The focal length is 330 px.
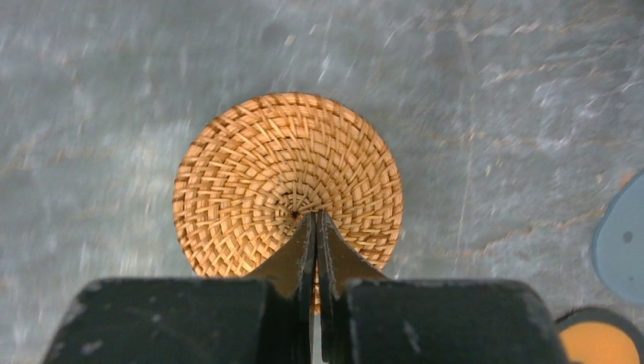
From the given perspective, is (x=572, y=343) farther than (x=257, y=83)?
Yes

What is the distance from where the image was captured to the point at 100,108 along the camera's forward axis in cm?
13.9

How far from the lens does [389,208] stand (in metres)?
0.160

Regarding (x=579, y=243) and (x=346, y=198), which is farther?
(x=579, y=243)

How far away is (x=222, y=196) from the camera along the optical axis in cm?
14.8

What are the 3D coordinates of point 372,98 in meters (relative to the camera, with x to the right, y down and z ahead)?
(0.025, -0.041, 0.159)

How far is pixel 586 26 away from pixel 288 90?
16.5cm

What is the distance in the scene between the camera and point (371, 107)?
160 mm

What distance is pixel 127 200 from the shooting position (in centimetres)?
14.5

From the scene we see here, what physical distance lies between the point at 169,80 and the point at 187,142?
28 mm

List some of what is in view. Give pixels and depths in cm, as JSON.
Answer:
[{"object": "woven coaster", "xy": [250, 167], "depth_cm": 14.7}]

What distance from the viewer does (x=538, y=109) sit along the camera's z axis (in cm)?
17.6

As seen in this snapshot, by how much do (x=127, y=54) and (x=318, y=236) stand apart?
113 millimetres

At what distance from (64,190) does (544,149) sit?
9.33 inches

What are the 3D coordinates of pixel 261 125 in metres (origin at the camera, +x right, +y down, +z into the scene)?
(-0.026, -0.025, 0.145)

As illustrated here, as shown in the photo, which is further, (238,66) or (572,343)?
(572,343)

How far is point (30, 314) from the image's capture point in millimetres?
142

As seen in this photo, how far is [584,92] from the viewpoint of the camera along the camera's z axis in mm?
180
